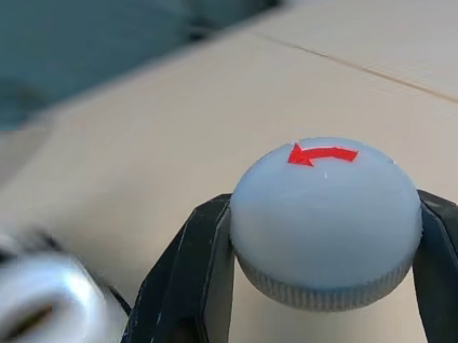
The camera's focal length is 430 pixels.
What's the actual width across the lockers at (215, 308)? I don't see any lockers in this image.
